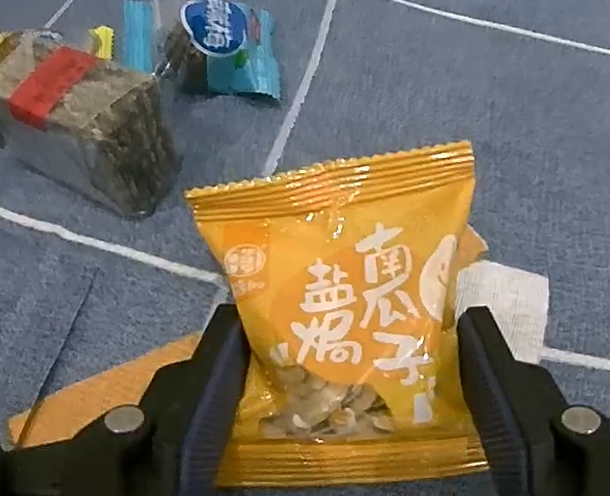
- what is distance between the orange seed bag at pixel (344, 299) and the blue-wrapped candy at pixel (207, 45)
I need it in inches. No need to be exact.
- 4 in
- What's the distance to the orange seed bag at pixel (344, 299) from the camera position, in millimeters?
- It's roughly 112 mm from the lens.
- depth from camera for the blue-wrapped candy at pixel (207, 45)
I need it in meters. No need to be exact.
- Somewhere near 0.16 m.
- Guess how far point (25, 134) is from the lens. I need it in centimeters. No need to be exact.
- Somewhere near 14 cm.
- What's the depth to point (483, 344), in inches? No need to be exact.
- That's 4 in.
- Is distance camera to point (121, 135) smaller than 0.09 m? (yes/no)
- no
